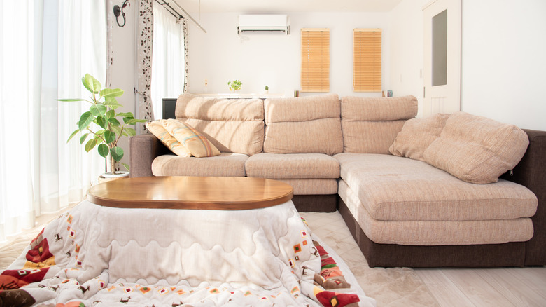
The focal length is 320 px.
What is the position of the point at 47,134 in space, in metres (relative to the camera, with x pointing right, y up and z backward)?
(-2.05, 0.17, -2.91)

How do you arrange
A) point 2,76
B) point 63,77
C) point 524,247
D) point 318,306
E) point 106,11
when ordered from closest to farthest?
1. point 318,306
2. point 524,247
3. point 2,76
4. point 63,77
5. point 106,11

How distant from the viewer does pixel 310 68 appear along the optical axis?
6578 millimetres

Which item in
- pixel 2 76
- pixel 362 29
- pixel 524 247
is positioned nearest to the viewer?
pixel 524 247

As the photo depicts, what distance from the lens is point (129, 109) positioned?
14.6 feet

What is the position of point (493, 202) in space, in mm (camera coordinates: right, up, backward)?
(1222, -270, -1768)

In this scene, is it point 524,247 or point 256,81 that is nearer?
point 524,247

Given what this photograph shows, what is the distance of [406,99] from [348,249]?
198cm

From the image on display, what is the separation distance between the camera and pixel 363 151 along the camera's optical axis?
3281 millimetres

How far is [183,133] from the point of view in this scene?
9.74 ft

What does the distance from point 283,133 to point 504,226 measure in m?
2.08

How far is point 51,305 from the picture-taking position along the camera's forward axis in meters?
1.29

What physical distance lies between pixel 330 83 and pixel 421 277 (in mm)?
5342

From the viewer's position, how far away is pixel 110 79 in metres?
3.77

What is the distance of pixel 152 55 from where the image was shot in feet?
16.0

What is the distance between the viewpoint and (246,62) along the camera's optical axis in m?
6.66

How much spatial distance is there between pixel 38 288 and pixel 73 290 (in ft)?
0.48

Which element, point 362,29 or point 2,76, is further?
point 362,29

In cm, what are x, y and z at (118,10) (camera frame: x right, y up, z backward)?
(-198, 183, -408)

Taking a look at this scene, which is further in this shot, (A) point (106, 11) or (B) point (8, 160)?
(A) point (106, 11)

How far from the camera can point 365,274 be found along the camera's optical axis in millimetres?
1782

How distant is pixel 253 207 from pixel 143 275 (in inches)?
24.8

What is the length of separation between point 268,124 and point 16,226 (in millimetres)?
2380
